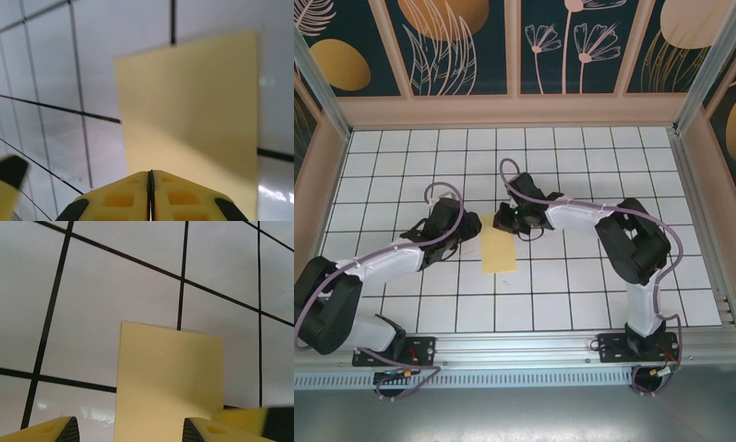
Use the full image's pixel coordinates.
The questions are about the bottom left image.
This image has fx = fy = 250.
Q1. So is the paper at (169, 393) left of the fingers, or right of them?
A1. Right

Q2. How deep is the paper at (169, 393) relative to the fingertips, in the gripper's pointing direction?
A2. 79 millimetres

